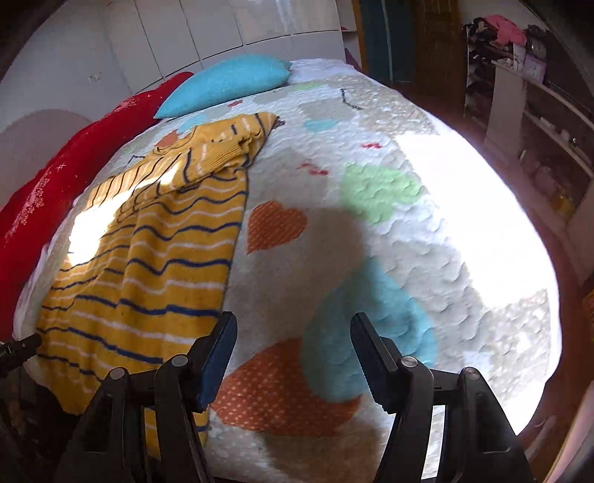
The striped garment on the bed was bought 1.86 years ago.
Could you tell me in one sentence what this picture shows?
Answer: A black two-fingered gripper faces a sunlit bed with a patterned quilted cover, a striped garment laid out on it, and cushions along the far and left sides, with cluttered shelves in the background.
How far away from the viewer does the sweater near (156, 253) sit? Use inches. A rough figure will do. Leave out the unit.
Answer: 8
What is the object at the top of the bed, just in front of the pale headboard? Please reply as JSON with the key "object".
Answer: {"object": "blue pillow"}
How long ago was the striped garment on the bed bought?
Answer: It was bought 1.86 years ago.
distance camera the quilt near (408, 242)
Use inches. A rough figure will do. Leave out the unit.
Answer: 6
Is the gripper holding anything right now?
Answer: No, its fingers are open and there is nothing held between them.
